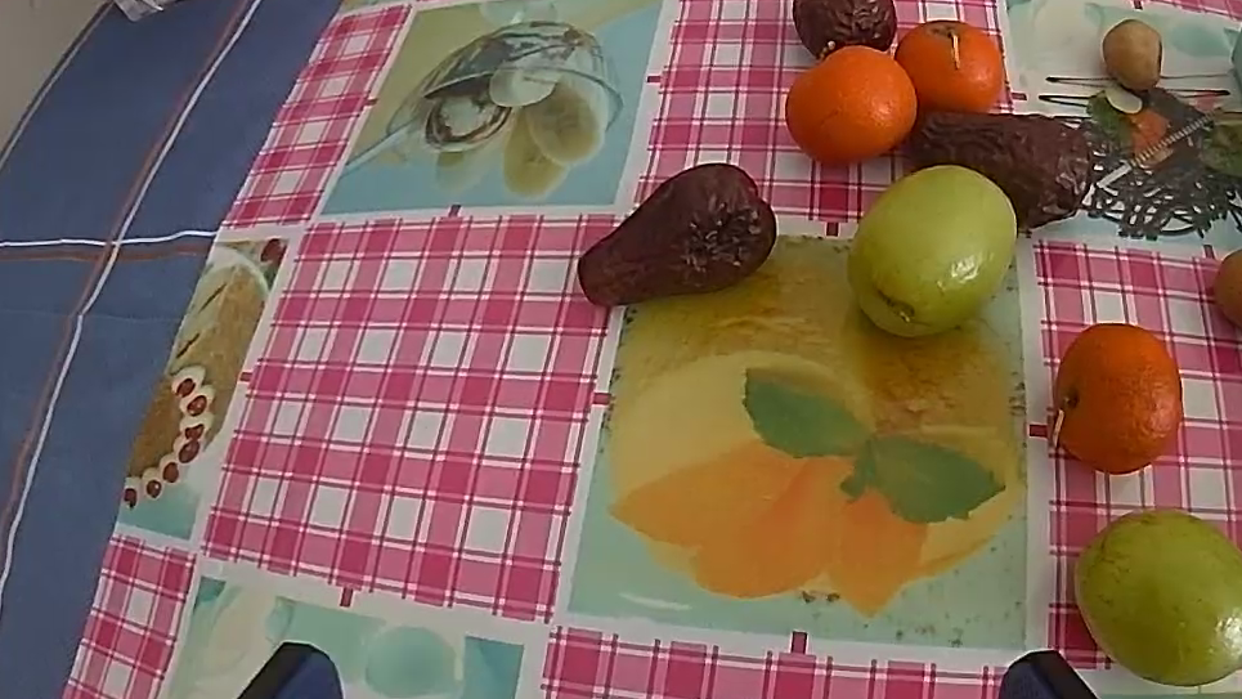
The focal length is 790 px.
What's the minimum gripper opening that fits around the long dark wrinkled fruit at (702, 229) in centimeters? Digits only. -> 2.9
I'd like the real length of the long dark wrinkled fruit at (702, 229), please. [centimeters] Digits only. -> 5.4
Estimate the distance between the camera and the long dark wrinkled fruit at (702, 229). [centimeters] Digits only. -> 19.9
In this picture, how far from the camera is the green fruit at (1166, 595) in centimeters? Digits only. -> 13.9
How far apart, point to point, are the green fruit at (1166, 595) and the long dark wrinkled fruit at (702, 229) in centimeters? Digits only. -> 14.2
